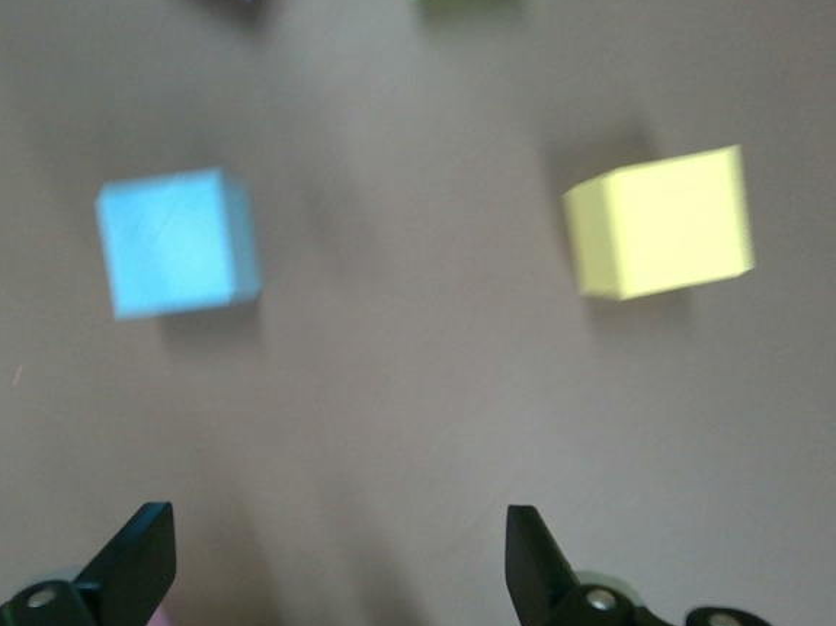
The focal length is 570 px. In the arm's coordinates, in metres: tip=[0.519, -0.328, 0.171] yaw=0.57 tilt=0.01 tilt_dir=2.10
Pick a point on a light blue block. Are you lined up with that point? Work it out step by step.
Light blue block: pixel (178, 241)
Where the gripper would land: (358, 404)
Offset right in the image ~ -0.085 m
Offset up in the image ~ 0.096 m
Image right, in the arm's axes = (cos(yaw), sin(yaw)) = (cos(0.57), sin(0.57)) = (0.842, 0.540)
Image up, in the arm's axes = (-sin(yaw), cos(yaw)) = (-0.540, 0.842)
Move = offset right * image right + offset up * image up = -0.085 * (0.842, 0.540) + 0.096 * (-0.540, 0.842) = (-0.123, 0.035) m
Goal = tip + move = (0.519, -0.328) + (-0.123, 0.035) = (0.396, -0.293) m
Distance to move = sqrt((-0.123)**2 + 0.035**2) = 0.128 m
Lined up (within 0.02 m)? 0.128 >= 0.02, so no
